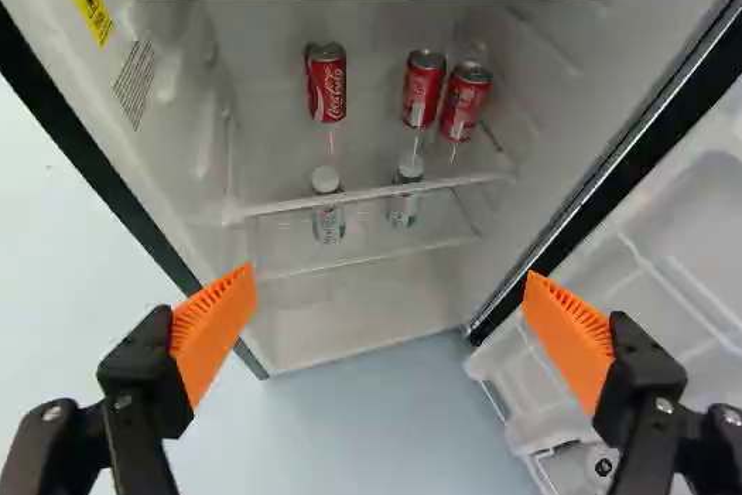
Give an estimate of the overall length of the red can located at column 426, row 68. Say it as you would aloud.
eleven centimetres
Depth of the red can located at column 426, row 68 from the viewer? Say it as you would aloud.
forty-six centimetres
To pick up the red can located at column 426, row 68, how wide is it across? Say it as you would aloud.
five centimetres
